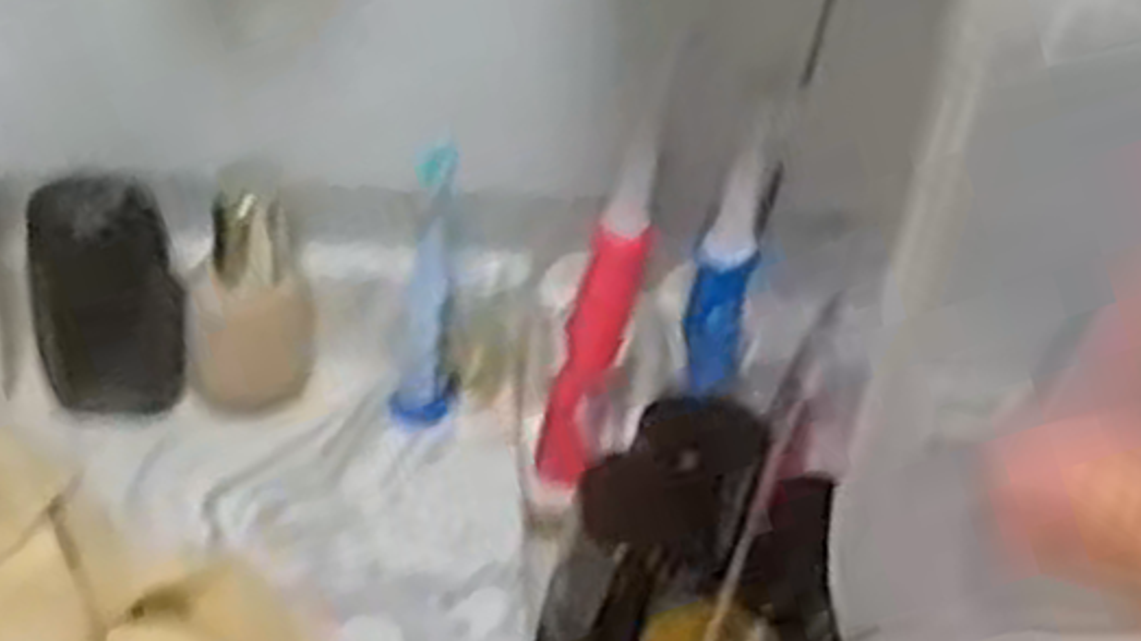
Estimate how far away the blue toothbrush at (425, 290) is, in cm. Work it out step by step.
Opposite edges: (452, 153), (416, 431)
True size parallel to the image plane ≈ 10.4 cm
Apparent size = √((452 - 416)² + (431 - 153)²) = 280 px
Focal length ≈ 1730 px
Distance from the camera = focal length · true size / apparent size = 1730 · 10.4 / 280 = 64.3 cm
